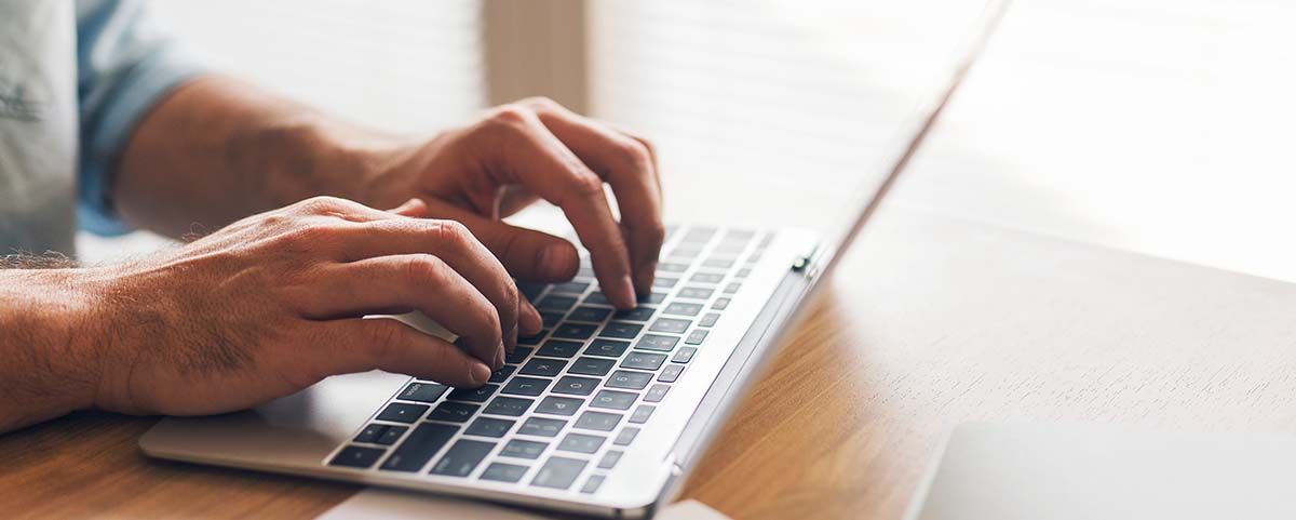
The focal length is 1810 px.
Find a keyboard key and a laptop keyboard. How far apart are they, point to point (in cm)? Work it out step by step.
Keyboard key: pixel (419, 447), depth ≈ 67.1 cm
Laptop keyboard: pixel (569, 378), depth ≈ 72.7 cm
Offset in the image plane ≈ 5.7 cm
Depth offset = 72.7 − 67.1 = 5.6 cm
Distance = √(offset in the image plane² + depth offset²) = √(5.7² + 5.6²) = 8.0 cm
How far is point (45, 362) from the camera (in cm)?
70.4
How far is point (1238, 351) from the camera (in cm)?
78.5
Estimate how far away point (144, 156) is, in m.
1.069
